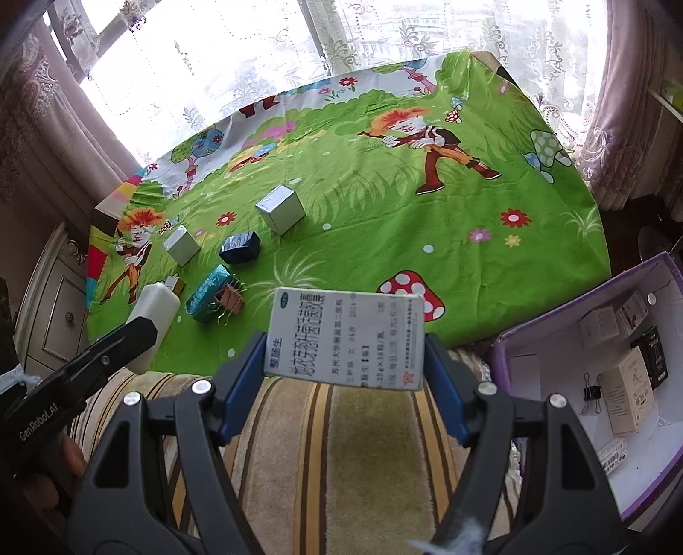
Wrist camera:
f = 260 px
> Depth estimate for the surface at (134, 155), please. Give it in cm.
53.9
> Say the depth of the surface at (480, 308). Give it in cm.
20.4
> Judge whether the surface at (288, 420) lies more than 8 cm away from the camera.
Yep.
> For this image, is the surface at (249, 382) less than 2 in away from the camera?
Nope.
